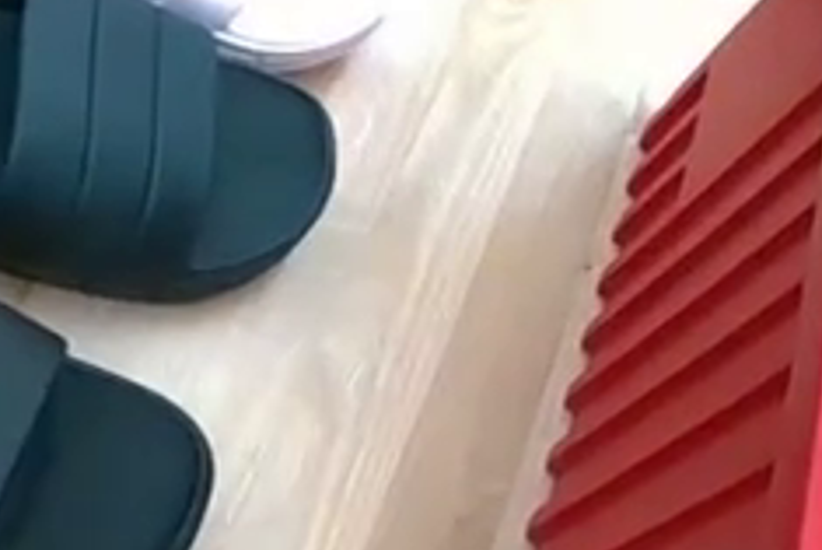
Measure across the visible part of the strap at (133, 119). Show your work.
Physical size ≈ 6.4 cm
Opposite edges: (15, 119), (211, 119)
Apparent size = 211 - 15 = 196 px
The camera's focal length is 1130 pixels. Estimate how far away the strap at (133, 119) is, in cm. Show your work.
Depth = focal length × physical size / apparent size = 1130 × 6.4 / 196 = 36.9 cm
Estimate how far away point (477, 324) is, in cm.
46.6
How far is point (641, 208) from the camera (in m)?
0.499
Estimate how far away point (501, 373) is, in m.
0.464
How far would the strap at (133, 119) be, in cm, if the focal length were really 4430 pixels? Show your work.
Depth = focal length × physical size / apparent size = 4430 × 6.4 / 196 = 144.7 cm
